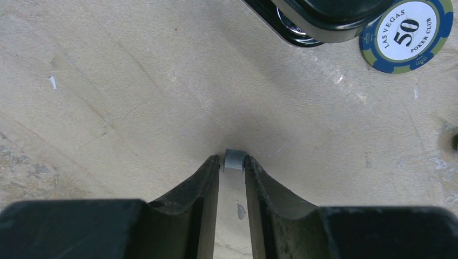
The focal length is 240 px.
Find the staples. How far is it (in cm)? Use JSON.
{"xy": [234, 159], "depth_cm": 15.0}
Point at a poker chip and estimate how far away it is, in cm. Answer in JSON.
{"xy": [408, 35], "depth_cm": 11.2}
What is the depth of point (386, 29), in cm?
11.1
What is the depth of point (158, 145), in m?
0.15
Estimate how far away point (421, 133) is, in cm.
13.4
